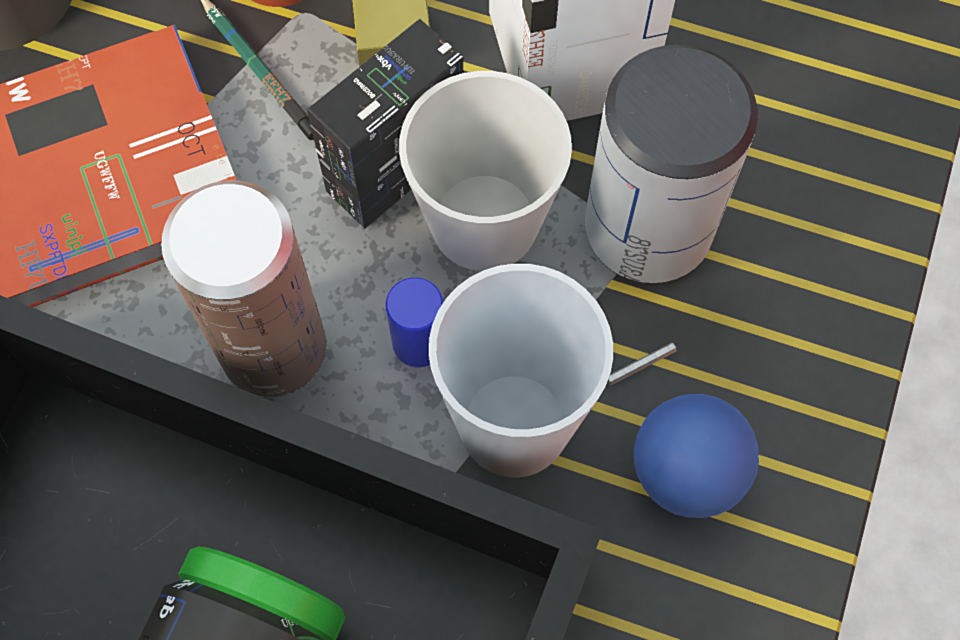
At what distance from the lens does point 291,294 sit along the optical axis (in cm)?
55.2

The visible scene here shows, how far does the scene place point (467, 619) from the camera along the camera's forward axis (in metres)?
0.60

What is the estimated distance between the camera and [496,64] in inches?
28.08

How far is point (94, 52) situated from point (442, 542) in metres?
0.32

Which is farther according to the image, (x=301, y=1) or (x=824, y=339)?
(x=301, y=1)

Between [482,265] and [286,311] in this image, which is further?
[482,265]

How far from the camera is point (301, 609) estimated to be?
53.6cm

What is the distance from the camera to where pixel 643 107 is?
0.56 metres

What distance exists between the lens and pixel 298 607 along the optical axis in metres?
0.54

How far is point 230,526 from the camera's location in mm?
617

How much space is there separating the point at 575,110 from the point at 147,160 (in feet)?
0.73

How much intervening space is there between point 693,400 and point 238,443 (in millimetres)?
208

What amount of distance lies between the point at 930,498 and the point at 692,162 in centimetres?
104.9

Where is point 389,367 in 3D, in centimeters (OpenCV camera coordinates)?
(-4.5, 2.3, 64.9)

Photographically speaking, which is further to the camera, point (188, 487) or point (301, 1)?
point (301, 1)

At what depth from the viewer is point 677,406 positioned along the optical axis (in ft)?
1.94

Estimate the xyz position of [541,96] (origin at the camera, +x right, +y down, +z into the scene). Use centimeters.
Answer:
(2.9, -10.4, 61.2)
